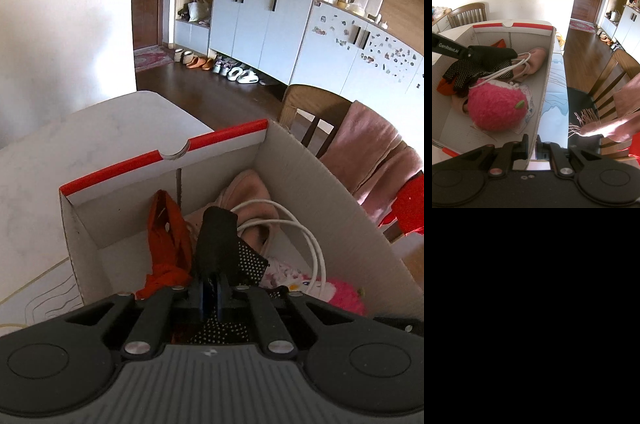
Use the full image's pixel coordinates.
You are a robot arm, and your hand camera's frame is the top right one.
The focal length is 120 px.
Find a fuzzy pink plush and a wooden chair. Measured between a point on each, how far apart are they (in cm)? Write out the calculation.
Fuzzy pink plush: at (497, 109), depth: about 14.4 cm
Wooden chair: at (604, 76), depth: about 51.1 cm
Gap in the image plane: about 44.1 cm
Depth gap = 51.1 - 14.4 = 36.7 cm
Distance = sqrt(gap in the image plane^2 + depth gap^2) = sqrt(44.1^2 + 36.7^2) = 57.4 cm
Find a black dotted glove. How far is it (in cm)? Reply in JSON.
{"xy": [481, 67], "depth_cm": 20.2}
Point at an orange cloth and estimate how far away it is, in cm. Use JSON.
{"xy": [443, 89], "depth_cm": 18.2}
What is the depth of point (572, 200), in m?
0.04
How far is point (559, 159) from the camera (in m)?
0.07
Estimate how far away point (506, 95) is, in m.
0.15
